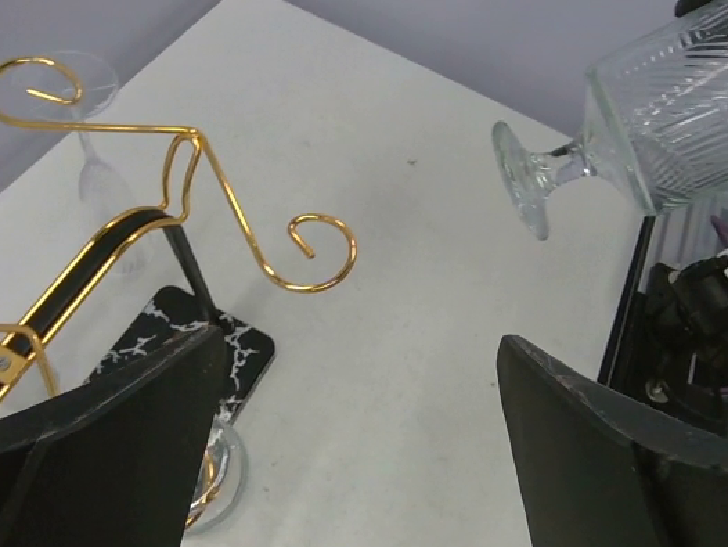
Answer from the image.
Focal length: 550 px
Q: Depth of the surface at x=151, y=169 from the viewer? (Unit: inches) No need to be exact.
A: 26
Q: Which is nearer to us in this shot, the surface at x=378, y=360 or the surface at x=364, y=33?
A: surface at x=378, y=360
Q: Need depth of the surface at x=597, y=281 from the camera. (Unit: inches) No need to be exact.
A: 27
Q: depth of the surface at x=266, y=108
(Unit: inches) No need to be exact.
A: 29
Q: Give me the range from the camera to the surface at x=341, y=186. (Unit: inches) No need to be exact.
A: 27
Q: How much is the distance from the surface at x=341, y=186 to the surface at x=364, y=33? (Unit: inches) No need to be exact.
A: 13
